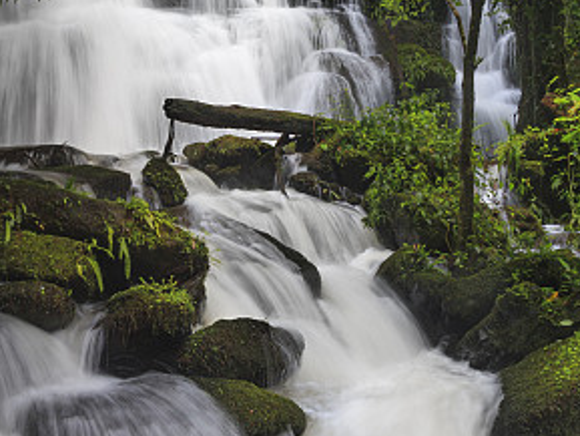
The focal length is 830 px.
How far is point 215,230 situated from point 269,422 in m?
3.18

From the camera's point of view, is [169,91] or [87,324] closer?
[87,324]

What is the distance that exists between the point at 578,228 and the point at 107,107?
715cm

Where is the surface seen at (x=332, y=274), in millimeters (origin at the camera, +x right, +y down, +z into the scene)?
(405, 576, 8453)

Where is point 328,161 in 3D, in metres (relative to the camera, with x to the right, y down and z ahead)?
(0.45, -0.70, 10.43)

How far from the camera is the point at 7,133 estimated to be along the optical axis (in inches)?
451

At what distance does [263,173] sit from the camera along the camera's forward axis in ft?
33.8

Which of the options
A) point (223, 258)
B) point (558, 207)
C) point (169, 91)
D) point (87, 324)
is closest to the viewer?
point (87, 324)

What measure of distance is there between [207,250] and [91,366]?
1.68 meters

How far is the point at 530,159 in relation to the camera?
35.1 feet

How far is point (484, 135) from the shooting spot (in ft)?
43.3

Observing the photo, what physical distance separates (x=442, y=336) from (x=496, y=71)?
8260mm

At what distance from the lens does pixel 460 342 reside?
7248mm

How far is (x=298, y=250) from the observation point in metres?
8.74

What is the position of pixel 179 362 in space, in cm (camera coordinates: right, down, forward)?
(-82, 106, 600)

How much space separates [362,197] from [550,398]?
4904 millimetres

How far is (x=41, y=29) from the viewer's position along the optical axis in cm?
1278

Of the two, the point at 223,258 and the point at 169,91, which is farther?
the point at 169,91

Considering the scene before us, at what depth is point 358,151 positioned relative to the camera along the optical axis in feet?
31.6

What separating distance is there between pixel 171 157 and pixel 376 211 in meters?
2.61

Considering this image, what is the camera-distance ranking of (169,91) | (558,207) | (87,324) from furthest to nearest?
(169,91) → (558,207) → (87,324)

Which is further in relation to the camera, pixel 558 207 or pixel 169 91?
pixel 169 91

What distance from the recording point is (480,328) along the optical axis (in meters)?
7.02
